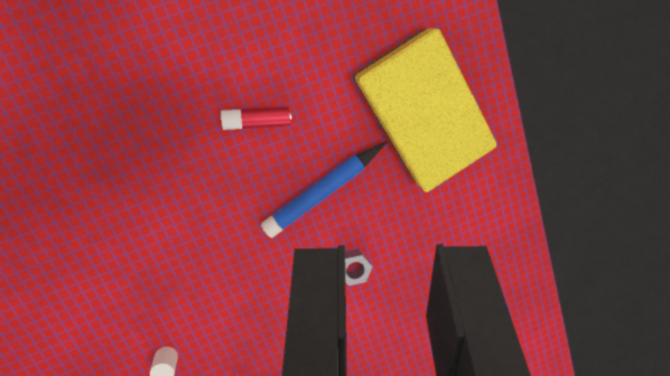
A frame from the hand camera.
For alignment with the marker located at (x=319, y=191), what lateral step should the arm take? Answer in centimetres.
left 2.9

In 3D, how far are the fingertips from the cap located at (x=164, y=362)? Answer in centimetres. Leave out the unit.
35.9

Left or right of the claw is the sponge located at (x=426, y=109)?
right

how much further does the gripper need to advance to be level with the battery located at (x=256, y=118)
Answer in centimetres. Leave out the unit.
25.1

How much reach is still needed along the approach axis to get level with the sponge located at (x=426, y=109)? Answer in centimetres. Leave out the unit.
26.2

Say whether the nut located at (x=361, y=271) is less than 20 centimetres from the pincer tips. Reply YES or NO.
NO

